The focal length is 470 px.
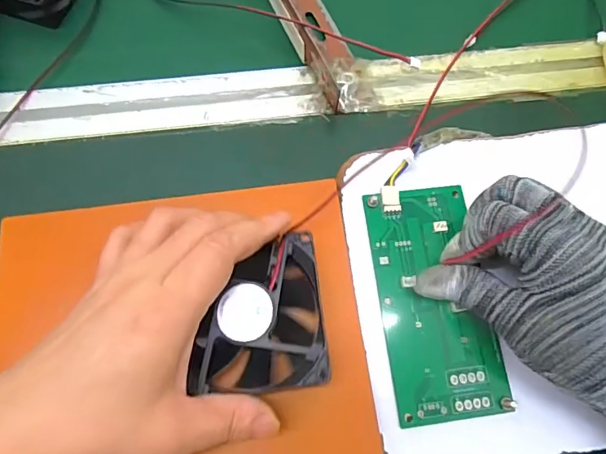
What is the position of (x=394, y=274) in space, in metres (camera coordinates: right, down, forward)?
(0.056, 0.028, 0.281)

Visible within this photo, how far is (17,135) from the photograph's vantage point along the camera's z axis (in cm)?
32.5

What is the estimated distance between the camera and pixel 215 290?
222mm

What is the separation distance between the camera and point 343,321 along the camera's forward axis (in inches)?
10.70

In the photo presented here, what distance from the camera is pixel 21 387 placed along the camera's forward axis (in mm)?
202

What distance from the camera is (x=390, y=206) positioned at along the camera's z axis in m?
0.29

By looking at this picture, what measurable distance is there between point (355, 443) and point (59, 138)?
274 mm

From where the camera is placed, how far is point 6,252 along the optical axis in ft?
0.90

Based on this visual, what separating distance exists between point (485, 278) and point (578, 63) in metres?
0.22

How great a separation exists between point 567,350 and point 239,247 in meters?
0.16

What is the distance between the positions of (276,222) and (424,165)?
0.12 meters

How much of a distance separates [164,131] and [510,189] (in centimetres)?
22.8

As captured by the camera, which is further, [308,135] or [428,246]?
[308,135]

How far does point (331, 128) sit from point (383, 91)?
0.05m

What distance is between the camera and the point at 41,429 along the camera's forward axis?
7.53 inches

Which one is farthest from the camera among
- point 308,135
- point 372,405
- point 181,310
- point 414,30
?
point 414,30

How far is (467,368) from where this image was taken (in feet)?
0.87

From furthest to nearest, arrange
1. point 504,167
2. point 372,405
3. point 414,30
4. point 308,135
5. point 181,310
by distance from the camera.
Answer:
point 414,30, point 308,135, point 504,167, point 372,405, point 181,310

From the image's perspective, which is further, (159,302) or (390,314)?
(390,314)

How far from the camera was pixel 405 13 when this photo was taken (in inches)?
21.35

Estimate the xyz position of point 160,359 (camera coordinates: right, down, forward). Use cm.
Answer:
(-6.0, 5.6, 20.6)

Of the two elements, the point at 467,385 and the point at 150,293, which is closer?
the point at 150,293

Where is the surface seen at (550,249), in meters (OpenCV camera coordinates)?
(0.116, 0.010, 0.214)
